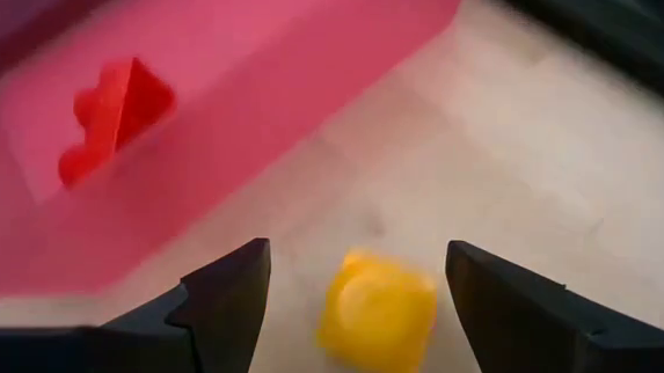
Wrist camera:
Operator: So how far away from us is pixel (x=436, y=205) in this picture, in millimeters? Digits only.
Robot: 155
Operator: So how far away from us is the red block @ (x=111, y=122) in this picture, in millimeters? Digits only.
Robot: 163
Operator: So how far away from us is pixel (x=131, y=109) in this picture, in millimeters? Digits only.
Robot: 170
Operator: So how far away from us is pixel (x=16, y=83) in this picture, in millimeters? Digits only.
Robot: 222
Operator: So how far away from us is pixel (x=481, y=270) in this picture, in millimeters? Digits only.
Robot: 86
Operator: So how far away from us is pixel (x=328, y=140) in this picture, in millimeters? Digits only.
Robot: 175
